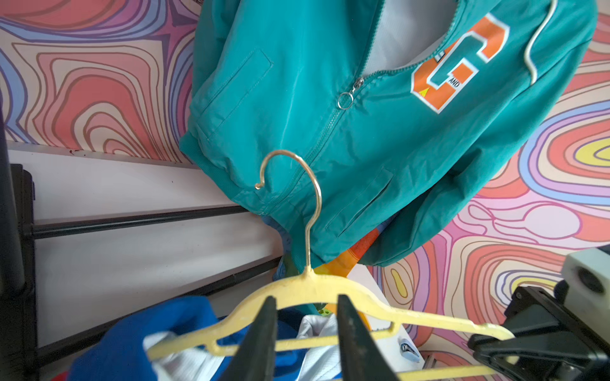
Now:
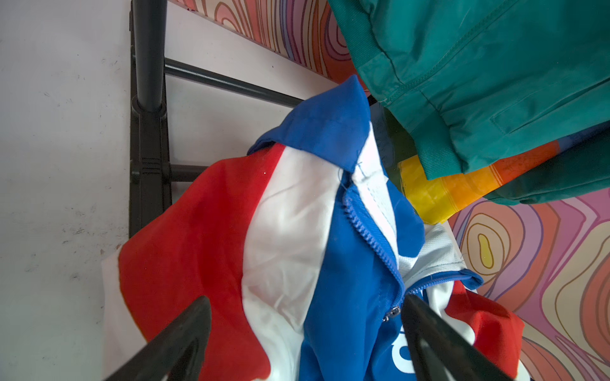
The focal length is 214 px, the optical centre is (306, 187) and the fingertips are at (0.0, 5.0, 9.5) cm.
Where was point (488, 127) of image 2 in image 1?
[325, 234]
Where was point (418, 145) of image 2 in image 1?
[293, 245]
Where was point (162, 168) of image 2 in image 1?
[25, 359]
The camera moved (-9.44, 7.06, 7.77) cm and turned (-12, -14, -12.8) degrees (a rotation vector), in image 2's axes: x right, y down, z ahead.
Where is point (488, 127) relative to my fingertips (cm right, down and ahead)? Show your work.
Match in image 1: (325, 234)
Lens distortion: small
Without the rotation = (325, 234) rotated by (12, 14, 12.8) degrees = (372, 199)
Parallax in x = 372 - 488 = -116 px
Pixels from centre = 372 - 306 = 66 px
Depth = (focal length × move right - pixels from centre × move ahead) / parallax = (214 × (-9.44) - 66 × 7.77) / (-116) = (-2020.16 - 512.82) / (-116) = -2532.98 / (-116) = 21.8 cm
Right of the camera ≈ 18.7 cm
Down from the camera ≈ -5.8 cm
From the fingertips = (right, down, depth) - fingertips = (18.7, -5.8, 21.8) - (0.0, 5.0, 9.5) = (18.7, -10.8, 12.3) cm
Between the fingers? no
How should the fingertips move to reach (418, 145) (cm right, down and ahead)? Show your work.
Match in image 1: (293, 245)
Lens distortion: small
Without the rotation = (293, 245) rotated by (12, 14, 12.8) degrees = (338, 201)
Parallax in x = 338 - 418 = -80 px
Pixels from centre = 338 - 306 = 32 px
Depth = (focal length × move right - pixels from centre × move ahead) / parallax = (214 × (-9.44) - 32 × 7.77) / (-80) = (-2020.16 - 248.64) / (-80) = -2268.8 / (-80) = 28.4 cm
Right of the camera ≈ 15.0 cm
Down from the camera ≈ -5.2 cm
From the fingertips = (right, down, depth) - fingertips = (15.0, -5.2, 28.4) - (0.0, 5.0, 9.5) = (15.0, -10.2, 18.9) cm
Between the fingers? no
